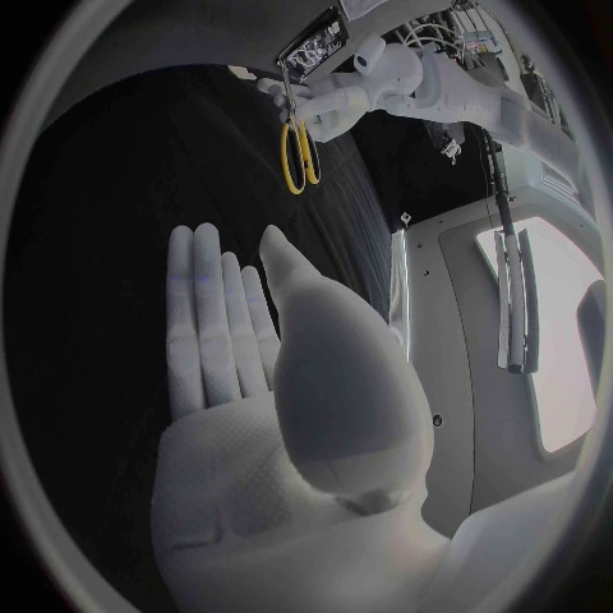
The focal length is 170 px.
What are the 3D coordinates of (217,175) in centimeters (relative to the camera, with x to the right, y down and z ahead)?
(-28.0, -34.6, 47.1)

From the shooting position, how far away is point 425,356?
1.27m

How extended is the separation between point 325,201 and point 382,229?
5.246ft

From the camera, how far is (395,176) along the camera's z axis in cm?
213.4

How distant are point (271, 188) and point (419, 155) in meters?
2.58

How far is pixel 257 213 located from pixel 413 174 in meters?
2.68

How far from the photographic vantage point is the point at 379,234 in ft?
6.62

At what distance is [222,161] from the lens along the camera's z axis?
486 millimetres

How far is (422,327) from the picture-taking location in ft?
4.78

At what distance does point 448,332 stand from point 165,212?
1940 mm

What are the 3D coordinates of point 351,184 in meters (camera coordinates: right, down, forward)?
(0.480, -0.936, 1.471)

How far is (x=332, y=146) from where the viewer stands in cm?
128.1

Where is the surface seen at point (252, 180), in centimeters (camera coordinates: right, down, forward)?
(-19.1, -38.4, 58.1)

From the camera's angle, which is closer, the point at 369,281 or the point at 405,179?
the point at 369,281

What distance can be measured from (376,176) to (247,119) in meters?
2.35

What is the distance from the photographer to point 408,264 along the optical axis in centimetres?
206.8

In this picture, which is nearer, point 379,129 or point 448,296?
point 448,296

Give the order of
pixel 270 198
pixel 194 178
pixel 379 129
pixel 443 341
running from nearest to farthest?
pixel 194 178 → pixel 270 198 → pixel 443 341 → pixel 379 129

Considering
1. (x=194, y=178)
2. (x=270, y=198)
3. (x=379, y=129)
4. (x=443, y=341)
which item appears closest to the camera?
(x=194, y=178)

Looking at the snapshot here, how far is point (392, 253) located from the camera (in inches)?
94.26

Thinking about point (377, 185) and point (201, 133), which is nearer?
point (201, 133)

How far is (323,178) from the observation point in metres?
1.03

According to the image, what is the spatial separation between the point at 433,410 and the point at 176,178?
175.2 centimetres
